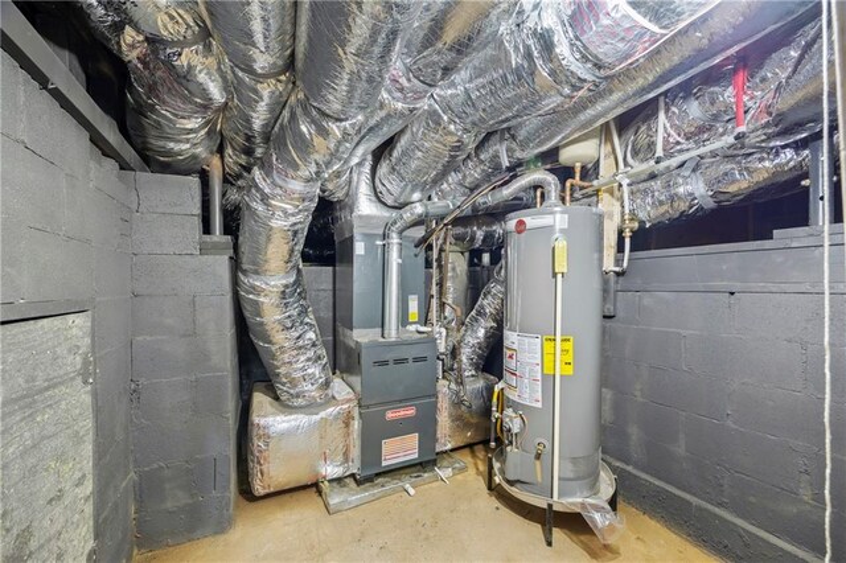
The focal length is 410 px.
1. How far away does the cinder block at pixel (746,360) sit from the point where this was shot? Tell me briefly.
The z-distance from the camera to the cinder block at pixel (746,360) is 113.8 cm.
